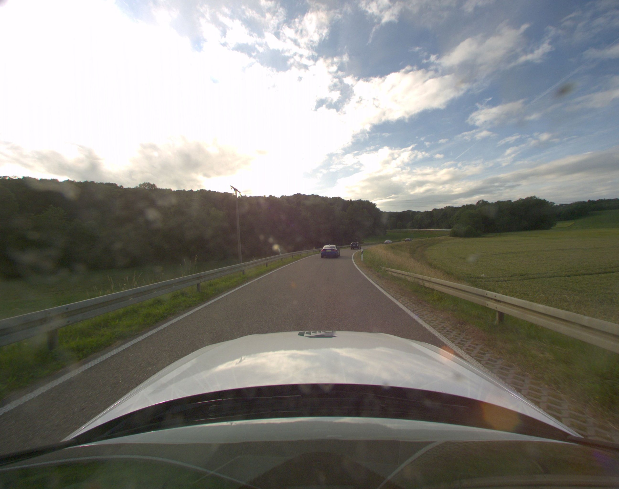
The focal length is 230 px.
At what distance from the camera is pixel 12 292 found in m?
43.0

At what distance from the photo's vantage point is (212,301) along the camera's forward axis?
20.9 feet

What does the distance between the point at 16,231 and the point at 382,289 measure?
12372 centimetres

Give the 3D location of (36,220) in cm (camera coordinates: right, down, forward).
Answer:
(-8736, -699, 7305)

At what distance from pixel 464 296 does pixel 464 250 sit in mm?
66857

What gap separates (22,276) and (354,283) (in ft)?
363

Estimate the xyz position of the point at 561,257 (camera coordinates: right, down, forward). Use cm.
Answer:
(4153, 234, 3890)

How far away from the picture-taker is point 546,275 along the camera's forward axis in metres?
27.3

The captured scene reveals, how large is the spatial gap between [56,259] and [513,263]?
11965cm

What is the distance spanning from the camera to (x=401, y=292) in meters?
7.15

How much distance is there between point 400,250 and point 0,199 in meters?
126

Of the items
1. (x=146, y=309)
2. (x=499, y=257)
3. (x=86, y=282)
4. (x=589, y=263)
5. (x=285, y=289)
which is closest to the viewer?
(x=146, y=309)

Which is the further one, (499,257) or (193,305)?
(499,257)

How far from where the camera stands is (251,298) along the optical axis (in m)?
6.58

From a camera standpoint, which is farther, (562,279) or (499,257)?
(499,257)

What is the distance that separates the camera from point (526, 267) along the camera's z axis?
33.2 meters

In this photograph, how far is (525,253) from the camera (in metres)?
45.6

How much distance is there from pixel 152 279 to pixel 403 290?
62.4 metres

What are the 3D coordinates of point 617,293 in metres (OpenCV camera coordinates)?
(25.71, 4.22, 19.62)

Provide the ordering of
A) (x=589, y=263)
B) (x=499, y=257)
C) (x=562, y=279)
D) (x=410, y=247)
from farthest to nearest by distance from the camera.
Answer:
1. (x=410, y=247)
2. (x=499, y=257)
3. (x=589, y=263)
4. (x=562, y=279)

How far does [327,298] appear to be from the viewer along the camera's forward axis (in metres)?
6.42

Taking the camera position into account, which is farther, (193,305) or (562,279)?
(562,279)

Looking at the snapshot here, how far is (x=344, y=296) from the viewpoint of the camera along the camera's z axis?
21.8 ft
